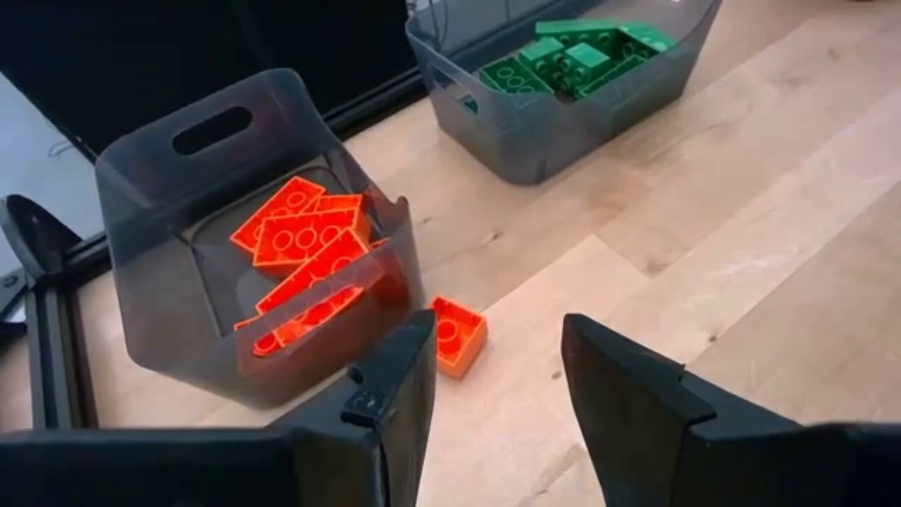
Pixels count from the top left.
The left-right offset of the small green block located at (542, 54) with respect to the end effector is 6 centimeters right.
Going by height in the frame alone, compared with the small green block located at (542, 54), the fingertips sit lower.
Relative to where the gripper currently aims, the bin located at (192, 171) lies 20 centimeters left and 0 centimeters up.
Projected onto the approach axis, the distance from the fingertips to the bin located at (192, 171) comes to 23 centimeters.
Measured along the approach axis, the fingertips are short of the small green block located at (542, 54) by 28 centimeters.
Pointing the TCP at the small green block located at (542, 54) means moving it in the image up.
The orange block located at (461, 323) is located 14 centimeters from the end effector's fingertips.
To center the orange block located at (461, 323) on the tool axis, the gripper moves 1 centimeter left and 6 centimeters down.
